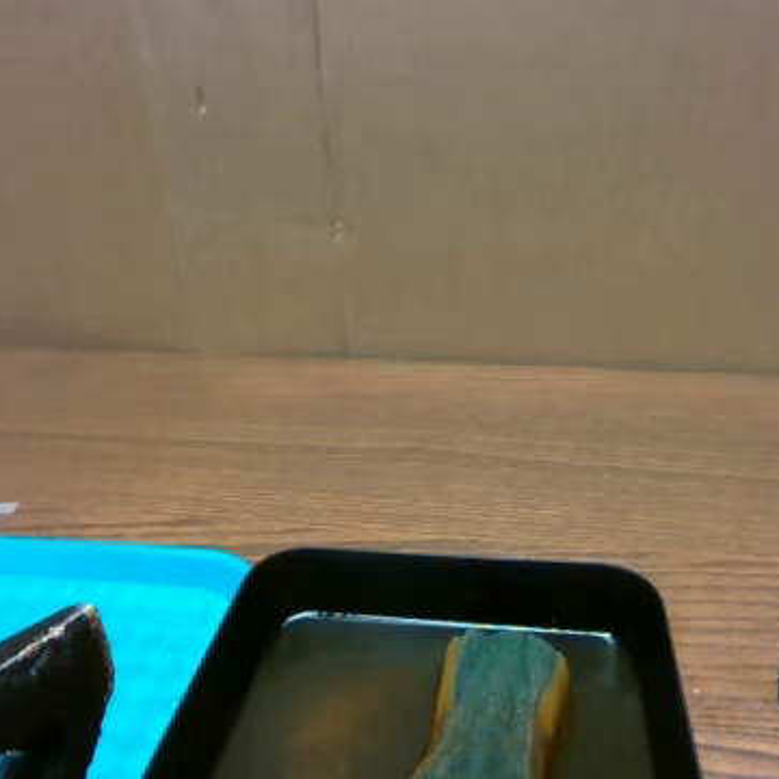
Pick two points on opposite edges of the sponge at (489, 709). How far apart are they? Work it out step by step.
Actual size ≈ 4.5 cm
Opposite edges: (439, 696), (552, 727)
Apparent size = √((552 − 439)² + (727 − 696)²) = 117 px
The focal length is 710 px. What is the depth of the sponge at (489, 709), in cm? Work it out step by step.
Depth = focal length × actual size ÷ apparent size = 710 × 4.5 ÷ 117 = 27.3 cm
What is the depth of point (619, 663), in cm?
31.5
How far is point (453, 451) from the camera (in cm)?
50.3
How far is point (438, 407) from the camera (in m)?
0.563
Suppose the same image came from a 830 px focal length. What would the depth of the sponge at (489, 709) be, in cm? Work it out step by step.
Depth = focal length × actual size ÷ apparent size = 830 × 4.5 ÷ 117 = 31.9 cm
